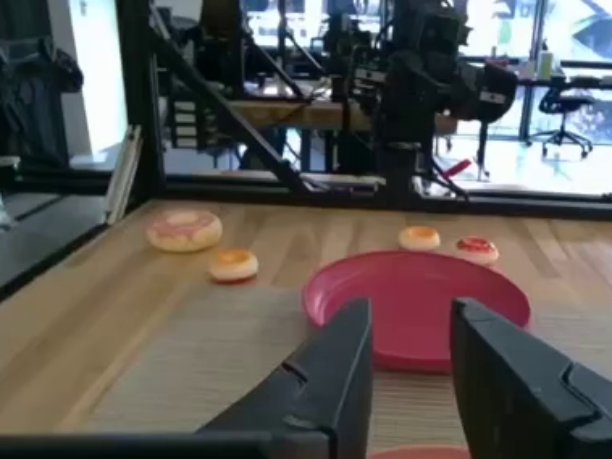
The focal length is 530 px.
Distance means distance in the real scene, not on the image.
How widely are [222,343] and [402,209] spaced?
1.297ft

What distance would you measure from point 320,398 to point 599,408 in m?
0.03

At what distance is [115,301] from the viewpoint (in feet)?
1.66

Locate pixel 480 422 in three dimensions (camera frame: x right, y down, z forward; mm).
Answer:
(29, 32, 83)

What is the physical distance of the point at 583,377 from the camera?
0.215 feet

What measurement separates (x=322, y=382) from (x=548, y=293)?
0.50 meters

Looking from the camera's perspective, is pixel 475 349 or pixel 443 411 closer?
pixel 475 349

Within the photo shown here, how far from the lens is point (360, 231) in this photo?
2.198 feet

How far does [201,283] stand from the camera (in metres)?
0.54

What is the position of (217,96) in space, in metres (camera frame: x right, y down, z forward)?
(-0.119, -0.183, 0.744)

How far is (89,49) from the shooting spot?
364.6 centimetres

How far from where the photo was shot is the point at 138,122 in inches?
30.03

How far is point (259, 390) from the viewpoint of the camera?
0.224 feet

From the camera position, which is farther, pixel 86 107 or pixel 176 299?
pixel 86 107

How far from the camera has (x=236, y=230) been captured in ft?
2.22

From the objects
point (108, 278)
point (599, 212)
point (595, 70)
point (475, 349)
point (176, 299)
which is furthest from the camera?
point (595, 70)

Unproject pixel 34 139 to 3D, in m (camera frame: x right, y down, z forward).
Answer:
(-0.416, -0.138, 0.869)

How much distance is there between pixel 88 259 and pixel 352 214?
33.5cm

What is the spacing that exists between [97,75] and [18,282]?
350.5 cm

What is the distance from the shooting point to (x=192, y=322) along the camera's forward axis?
46.5 centimetres

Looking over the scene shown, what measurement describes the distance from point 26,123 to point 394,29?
58.8 cm

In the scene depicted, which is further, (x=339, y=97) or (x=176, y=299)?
(x=339, y=97)

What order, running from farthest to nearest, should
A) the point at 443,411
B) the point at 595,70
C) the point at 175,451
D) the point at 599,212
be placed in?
the point at 595,70
the point at 599,212
the point at 443,411
the point at 175,451
